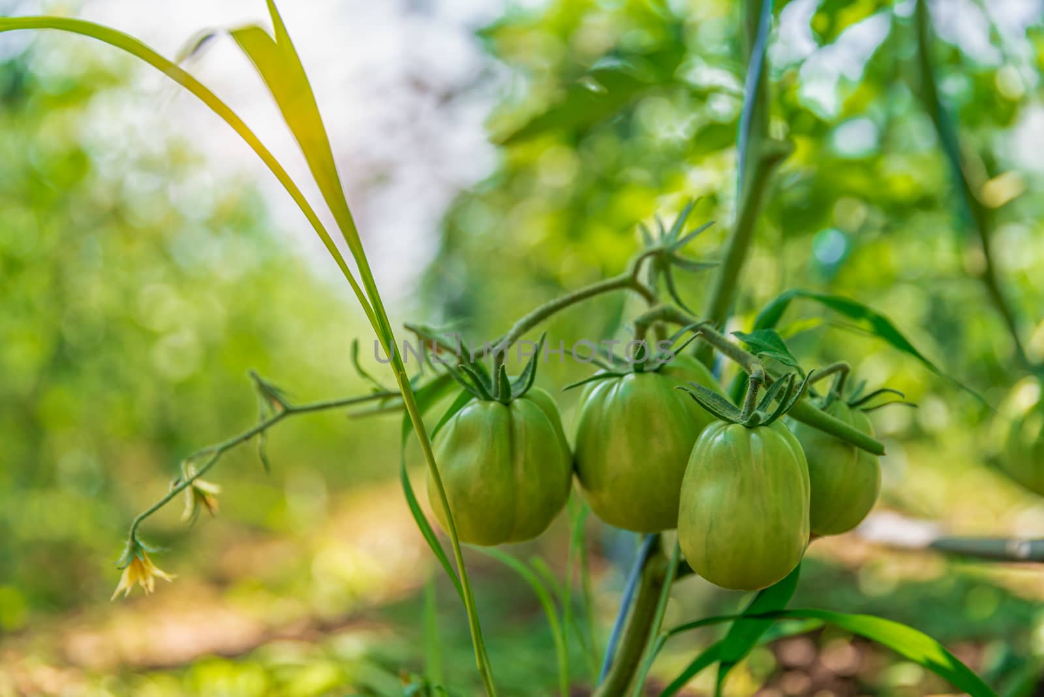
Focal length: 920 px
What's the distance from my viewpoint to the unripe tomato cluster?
The camera is separated from the unripe tomato cluster by 12.9 inches.
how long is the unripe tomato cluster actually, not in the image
The physical length of the unripe tomato cluster comes to roughly 6.3 inches.
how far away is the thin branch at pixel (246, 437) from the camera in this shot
The depth of the thin branch at pixel (246, 437) is 14.4 inches.
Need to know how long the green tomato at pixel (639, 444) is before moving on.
Physically, the green tomato at pixel (639, 444) is about 2.6 inches in length.
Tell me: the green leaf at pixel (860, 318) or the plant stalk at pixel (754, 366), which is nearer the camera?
Of the green leaf at pixel (860, 318) and the plant stalk at pixel (754, 366), nearest the camera position is the plant stalk.
